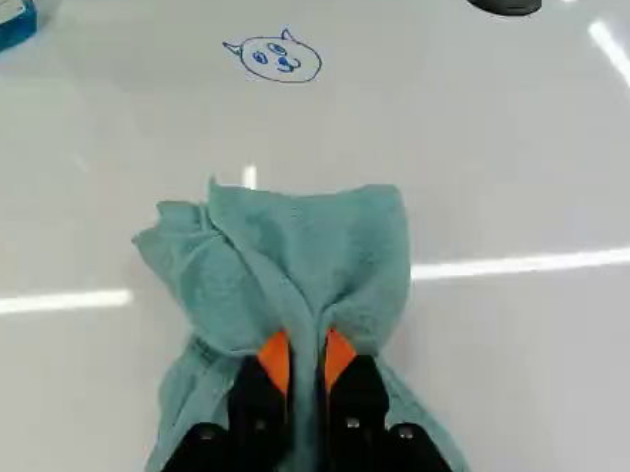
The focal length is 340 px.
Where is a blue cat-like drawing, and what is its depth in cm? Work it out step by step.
Pixel: (282, 60)
Endpoints: (237, 55), (318, 55)
Size in the image = 318 - 237 = 81 px
Real size ≈ 8.1 cm
Depth = focal length · real size / size in the image = 340 · 8.1 / 81 = 34.0 cm
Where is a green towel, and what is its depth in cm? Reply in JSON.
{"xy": [254, 264], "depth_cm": 18.0}
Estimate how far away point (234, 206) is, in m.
0.202
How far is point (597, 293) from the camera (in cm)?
23.1
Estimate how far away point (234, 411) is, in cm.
12.6
